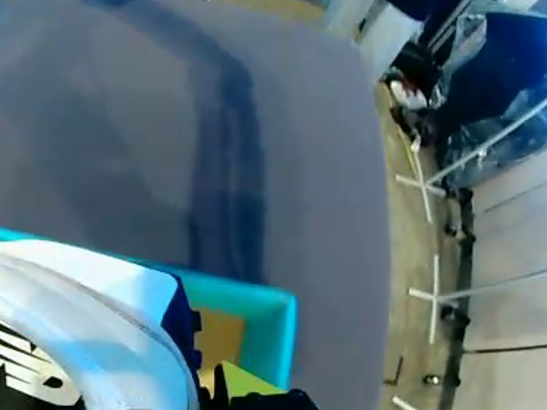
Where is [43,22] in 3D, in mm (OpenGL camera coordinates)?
(-459, 434, -456)

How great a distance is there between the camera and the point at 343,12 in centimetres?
148.9

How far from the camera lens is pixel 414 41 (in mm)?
2089

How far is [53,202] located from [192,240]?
0.661 feet

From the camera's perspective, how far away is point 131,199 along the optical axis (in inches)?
14.98

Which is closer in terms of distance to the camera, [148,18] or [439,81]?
[148,18]

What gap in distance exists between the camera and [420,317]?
141.9cm

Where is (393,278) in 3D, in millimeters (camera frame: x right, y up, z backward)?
(608, -336, -1424)

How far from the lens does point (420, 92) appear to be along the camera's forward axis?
202.7 centimetres

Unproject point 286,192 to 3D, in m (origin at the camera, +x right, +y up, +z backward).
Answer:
(0.020, 0.019, -0.464)

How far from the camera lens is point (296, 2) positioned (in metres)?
2.145

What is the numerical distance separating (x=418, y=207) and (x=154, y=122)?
1604mm

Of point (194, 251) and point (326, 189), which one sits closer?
point (194, 251)

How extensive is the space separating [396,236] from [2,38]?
171.6cm

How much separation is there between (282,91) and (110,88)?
0.980ft

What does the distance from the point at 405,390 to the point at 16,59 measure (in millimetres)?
1881

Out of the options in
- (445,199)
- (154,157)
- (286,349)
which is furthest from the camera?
(445,199)

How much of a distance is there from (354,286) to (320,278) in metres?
0.060

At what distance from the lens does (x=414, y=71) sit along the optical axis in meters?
2.042

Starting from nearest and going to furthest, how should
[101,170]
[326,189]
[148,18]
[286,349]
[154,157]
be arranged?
[286,349] → [101,170] → [154,157] → [326,189] → [148,18]

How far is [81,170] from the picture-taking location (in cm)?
37.1

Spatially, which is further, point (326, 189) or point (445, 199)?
point (445, 199)

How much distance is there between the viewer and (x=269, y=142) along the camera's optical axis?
1.603 feet
